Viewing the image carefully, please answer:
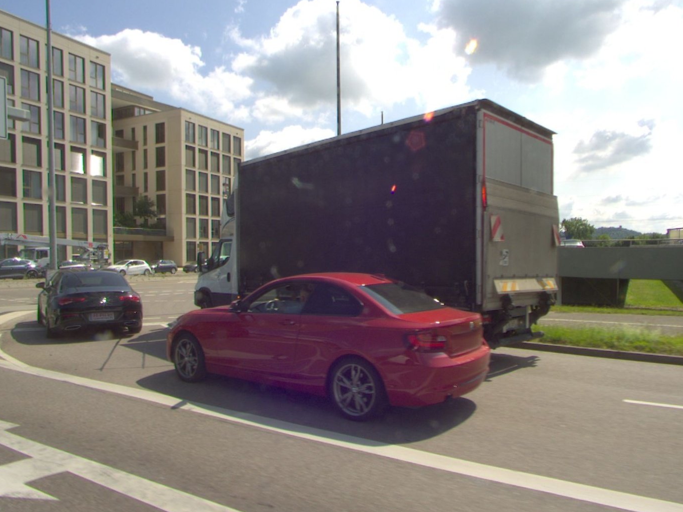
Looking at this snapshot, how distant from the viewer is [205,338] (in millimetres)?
6188

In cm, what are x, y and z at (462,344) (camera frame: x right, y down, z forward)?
(118, 83, 475)

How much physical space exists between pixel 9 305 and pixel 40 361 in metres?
11.7

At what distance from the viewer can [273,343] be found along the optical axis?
18.1 ft

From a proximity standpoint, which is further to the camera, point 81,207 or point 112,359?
point 81,207

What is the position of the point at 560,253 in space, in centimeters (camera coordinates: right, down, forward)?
(374, -5, 832)

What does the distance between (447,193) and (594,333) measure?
163 inches

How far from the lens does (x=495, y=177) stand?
6.93 meters

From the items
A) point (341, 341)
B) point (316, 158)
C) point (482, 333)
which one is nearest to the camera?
point (341, 341)

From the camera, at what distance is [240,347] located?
579cm

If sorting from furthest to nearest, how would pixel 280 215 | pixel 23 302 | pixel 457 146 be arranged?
1. pixel 23 302
2. pixel 280 215
3. pixel 457 146

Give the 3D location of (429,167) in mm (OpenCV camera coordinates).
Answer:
(1344, -1296, 7481)

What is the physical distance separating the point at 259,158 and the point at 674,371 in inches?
332

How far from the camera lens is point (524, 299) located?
748 cm

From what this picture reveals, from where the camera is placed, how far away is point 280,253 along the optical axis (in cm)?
1008

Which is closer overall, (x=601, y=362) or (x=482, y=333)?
(x=482, y=333)

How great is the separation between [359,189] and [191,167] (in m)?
72.2

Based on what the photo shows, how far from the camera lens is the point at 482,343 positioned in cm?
505

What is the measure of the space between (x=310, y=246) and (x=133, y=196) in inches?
3068

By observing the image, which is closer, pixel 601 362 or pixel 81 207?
pixel 601 362

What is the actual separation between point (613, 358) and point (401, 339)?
18.0 ft

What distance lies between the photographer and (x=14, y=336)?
10.2 m

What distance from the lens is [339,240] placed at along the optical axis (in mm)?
8859
